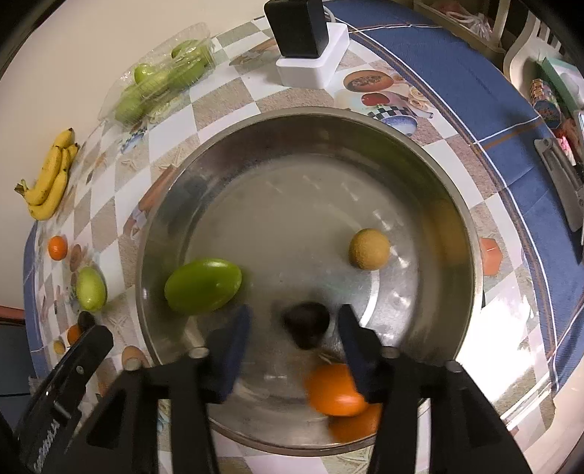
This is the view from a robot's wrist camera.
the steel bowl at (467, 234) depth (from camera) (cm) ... 10.3
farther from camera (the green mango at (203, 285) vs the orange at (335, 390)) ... green mango
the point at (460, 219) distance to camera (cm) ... 10.7
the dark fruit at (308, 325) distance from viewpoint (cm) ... 11.9
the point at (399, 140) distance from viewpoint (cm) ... 12.4
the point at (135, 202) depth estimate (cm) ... 20.4
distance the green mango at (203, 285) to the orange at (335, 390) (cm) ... 10.1
